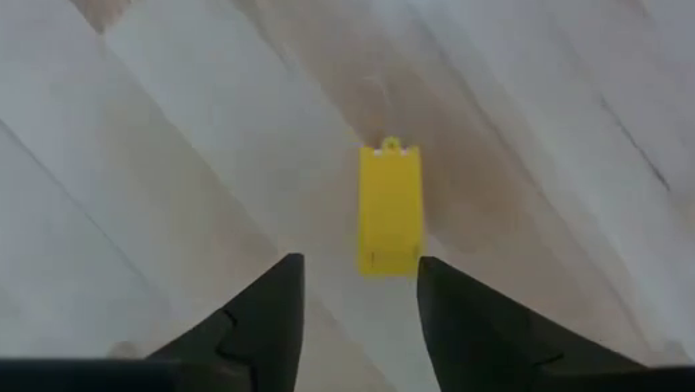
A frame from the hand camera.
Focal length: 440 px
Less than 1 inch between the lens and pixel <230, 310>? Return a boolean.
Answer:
False
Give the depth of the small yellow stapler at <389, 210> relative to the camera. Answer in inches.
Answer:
4.6 inches
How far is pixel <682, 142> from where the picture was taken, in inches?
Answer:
5.4 inches
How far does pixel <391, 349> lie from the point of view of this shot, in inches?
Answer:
6.0 inches
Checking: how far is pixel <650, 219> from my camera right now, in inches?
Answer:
5.6 inches
